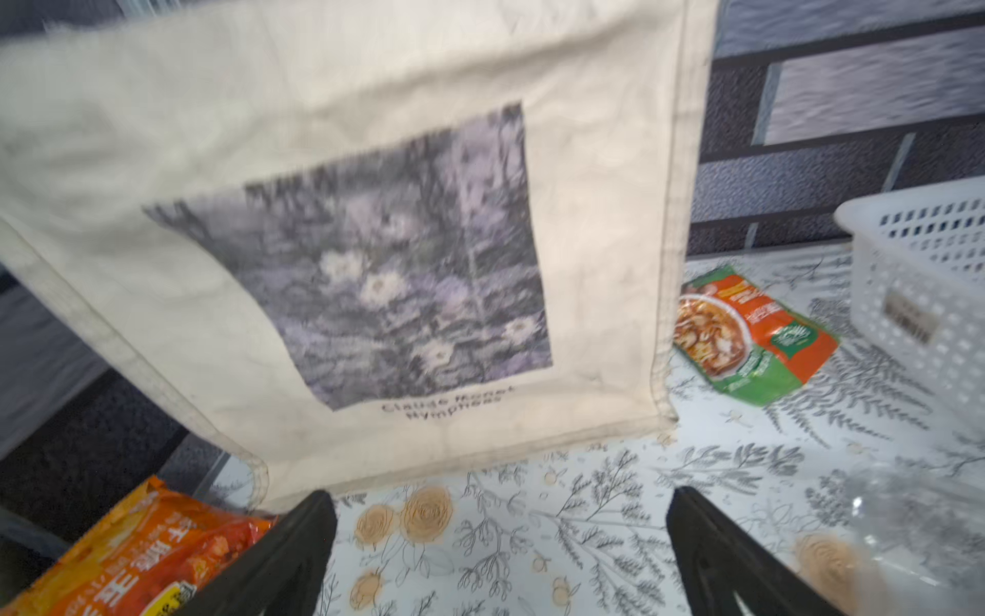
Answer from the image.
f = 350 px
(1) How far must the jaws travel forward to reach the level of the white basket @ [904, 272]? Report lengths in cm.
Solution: 16.2 centimetres
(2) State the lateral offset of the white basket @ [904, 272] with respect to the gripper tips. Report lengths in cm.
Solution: right: 28.3 centimetres
